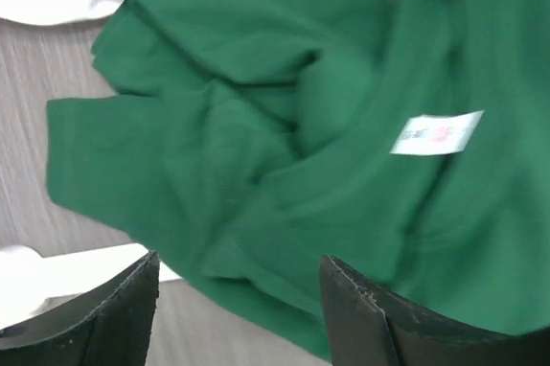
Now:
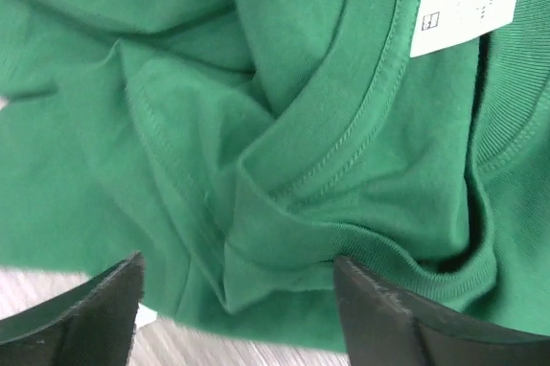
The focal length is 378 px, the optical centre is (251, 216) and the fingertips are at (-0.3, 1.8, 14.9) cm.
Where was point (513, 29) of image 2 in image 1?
[464, 155]
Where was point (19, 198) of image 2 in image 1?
[99, 161]
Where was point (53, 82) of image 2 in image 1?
[157, 91]
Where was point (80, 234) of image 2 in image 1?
[135, 200]
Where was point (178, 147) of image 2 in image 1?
[227, 160]
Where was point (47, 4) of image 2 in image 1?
[174, 41]
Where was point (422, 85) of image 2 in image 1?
[393, 173]
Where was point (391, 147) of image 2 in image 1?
[361, 203]
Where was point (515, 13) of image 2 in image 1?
[466, 146]
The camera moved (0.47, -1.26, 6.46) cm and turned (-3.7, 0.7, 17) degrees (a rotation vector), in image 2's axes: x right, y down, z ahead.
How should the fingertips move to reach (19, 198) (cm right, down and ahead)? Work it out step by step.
Match in image 1: (99, 161)
Lens distortion: small
Without the rotation = (99, 161) rotated by (3.7, -0.7, -17) degrees = (79, 184)
Parallax in x = 79 - 19 = 60 px
Pixels from centre = 79 - 251 = -172 px
Depth = (focal length · move right - pixels from centre · move ahead) / parallax = (378 · 0.47 - (-172) · 6.46) / 60 = (177.66 - (-1111.12)) / 60 = 1288.78 / 60 = 21.5 cm
Right of the camera ≈ -13.4 cm
Down from the camera ≈ -1.0 cm
Offset = (right, down, depth) - fingertips = (-13.4, -1.0, 21.5) - (-0.3, 1.8, 14.9) = (-13.1, -2.8, 6.6) cm
Would closing now pinch that exact spot? no
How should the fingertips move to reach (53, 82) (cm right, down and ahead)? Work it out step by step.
Match in image 1: (157, 91)
Lens distortion: small
Without the rotation = (157, 91) rotated by (3.7, -0.7, -17) degrees = (113, 98)
Parallax in x = 113 - 53 = 60 px
Pixels from centre = 113 - 251 = -138 px
Depth = (focal length · move right - pixels from centre · move ahead) / parallax = (378 · 0.47 - (-138) · 6.46) / 60 = (177.66 - (-891.48)) / 60 = 1069.14 / 60 = 17.8 cm
Right of the camera ≈ -9.5 cm
Down from the camera ≈ -6.4 cm
Offset = (right, down, depth) - fingertips = (-9.5, -6.4, 17.8) - (-0.3, 1.8, 14.9) = (-9.2, -8.2, 2.9) cm
Would closing now pinch that exact spot? no
